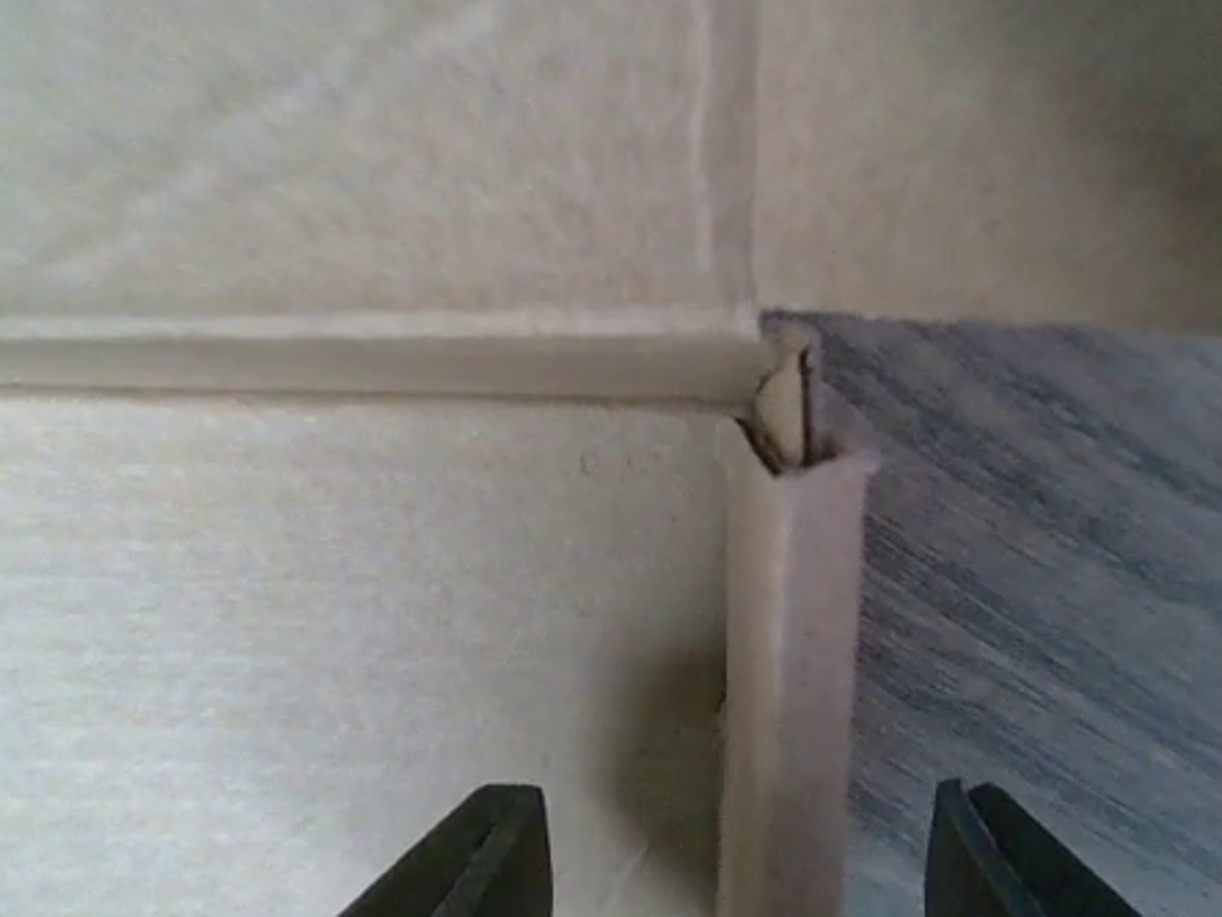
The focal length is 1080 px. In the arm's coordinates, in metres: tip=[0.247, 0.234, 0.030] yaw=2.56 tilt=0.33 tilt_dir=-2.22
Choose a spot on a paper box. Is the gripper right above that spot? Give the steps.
Paper box: at (345, 177)
Going straight down, the gripper lands at: (736, 800)
Gap right in the image ≈ -0.038 m
Gap up in the image ≈ 0.060 m
Image right, in the arm's axes = (cos(yaw), sin(yaw)) = (cos(2.56), sin(2.56)) = (-0.836, 0.549)
Image up, in the arm's axes = (-sin(yaw), cos(yaw)) = (-0.549, -0.836)
Move = gap right × image right + gap up × image up = -0.038 × (-0.836, 0.549) + 0.060 × (-0.549, -0.836) = (-0.001, -0.071) m
New position = tip + move = (0.247, 0.234) + (-0.001, -0.071) = (0.246, 0.163) m
Length of the move = √((-0.001)² + (-0.071)²) = 0.071 m
Lined up (within 0.02 m)? 0.071 ≥ 0.02, so no
